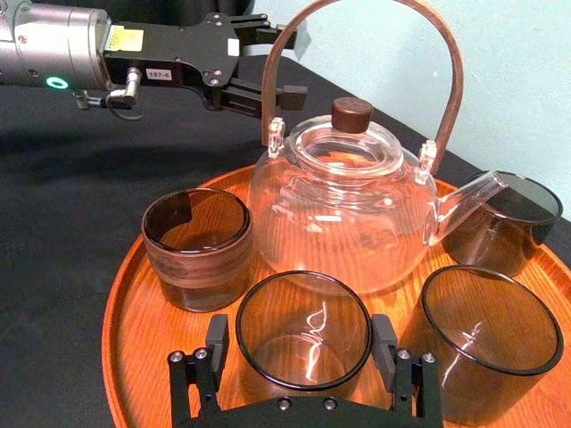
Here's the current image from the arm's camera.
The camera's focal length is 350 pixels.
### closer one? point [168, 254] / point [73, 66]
Point [168, 254] sits closer.

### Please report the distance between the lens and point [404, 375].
Looks like 14.4 centimetres.

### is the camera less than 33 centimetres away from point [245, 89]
yes

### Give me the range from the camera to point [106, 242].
The depth is 29.5 centimetres.

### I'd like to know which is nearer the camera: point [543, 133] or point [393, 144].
Point [393, 144], by the look of it.

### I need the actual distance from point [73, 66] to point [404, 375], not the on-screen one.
My estimate is 28.2 centimetres.

